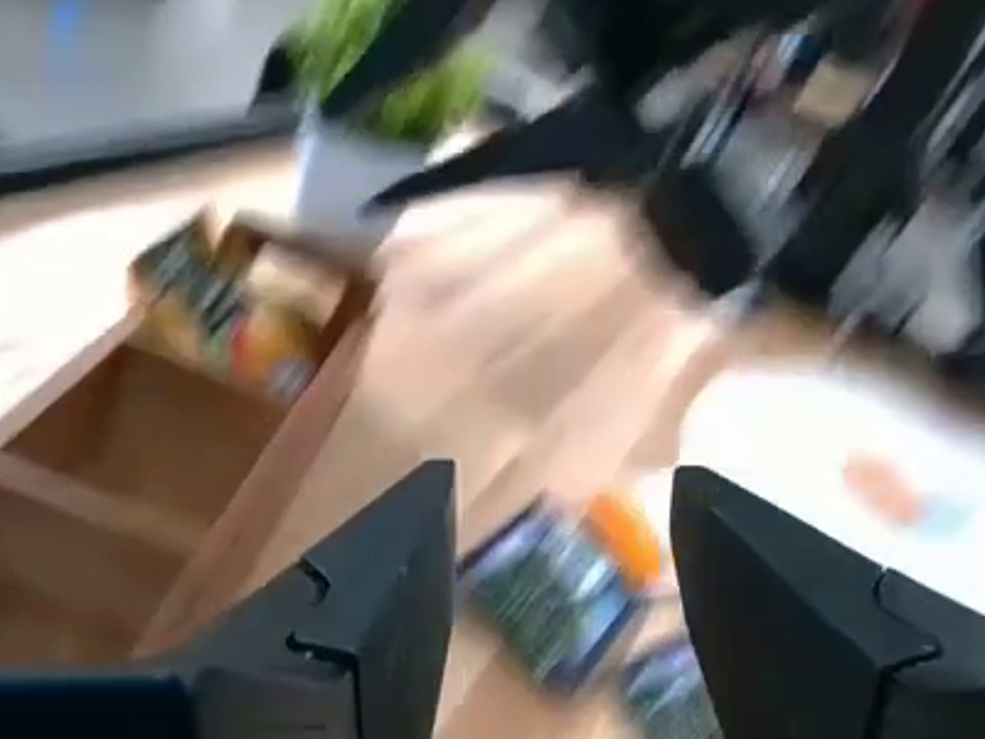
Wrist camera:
Question: Is the dark sachet @ (542, 585)'s center x pixel coordinate less than the potted plant @ (368, 151)'s?
Answer: No.

Question: Which direction should a lid resting on the dark sachet @ (542, 585) be shifted in the image to cover the potted plant @ (368, 151) instead, left or right?
Answer: Left.

Question: If a waterline drawn on the image rose steadily from its bottom edge, which of the potted plant @ (368, 151) or the dark sachet @ (542, 585) would it reach first?
Answer: The dark sachet.

